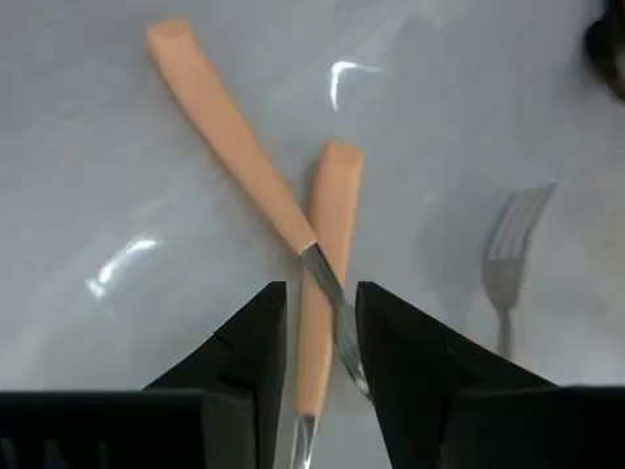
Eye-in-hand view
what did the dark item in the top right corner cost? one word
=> Unknown
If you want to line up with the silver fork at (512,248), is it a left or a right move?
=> That's right.
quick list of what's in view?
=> two orange-handled utensils, a fork, a dark shiny item, black gripper fingers
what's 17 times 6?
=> 102
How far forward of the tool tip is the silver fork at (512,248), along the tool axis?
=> Looks like 10.0 cm.
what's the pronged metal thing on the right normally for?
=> It's used for picking up and eating food.
